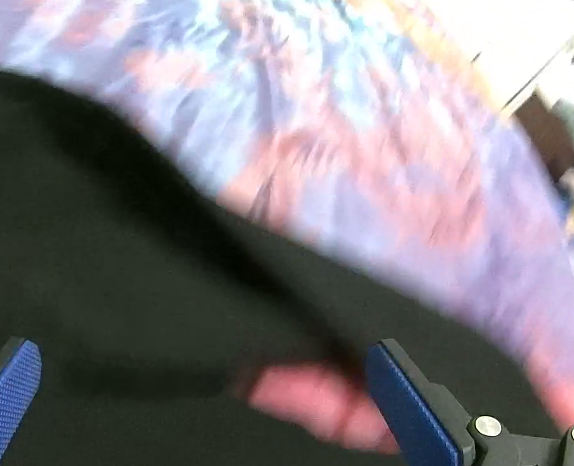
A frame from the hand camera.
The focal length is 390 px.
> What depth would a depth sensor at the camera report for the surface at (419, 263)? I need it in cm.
36.1
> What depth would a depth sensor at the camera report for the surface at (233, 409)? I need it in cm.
19.2
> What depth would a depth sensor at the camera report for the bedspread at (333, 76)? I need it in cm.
45.0
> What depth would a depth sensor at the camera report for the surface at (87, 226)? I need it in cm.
19.0
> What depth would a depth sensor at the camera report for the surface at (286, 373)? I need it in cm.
22.4
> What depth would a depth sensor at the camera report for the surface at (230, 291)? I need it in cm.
22.6
